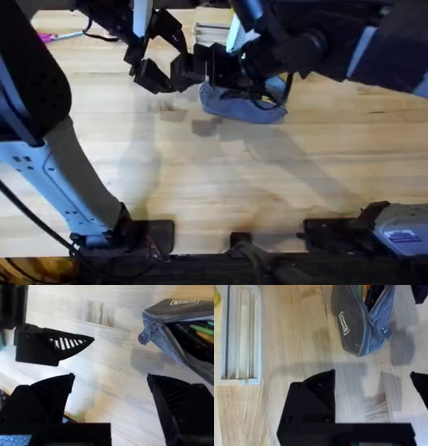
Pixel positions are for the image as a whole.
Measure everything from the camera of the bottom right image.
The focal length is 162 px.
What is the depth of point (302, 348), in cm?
32.1
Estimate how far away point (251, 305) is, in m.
0.309
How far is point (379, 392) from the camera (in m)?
0.315
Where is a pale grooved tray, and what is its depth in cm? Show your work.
Pixel: (239, 334)
Opposite edges: (221, 331), (260, 332)
Size in the image = sqrt((260 - 221)**2 + (332 - 331)**2) = 39 px
True size ~ 6.6 cm
Distance = focal length * true size / size in the image = 162 * 6.6 / 39 = 27.4 cm
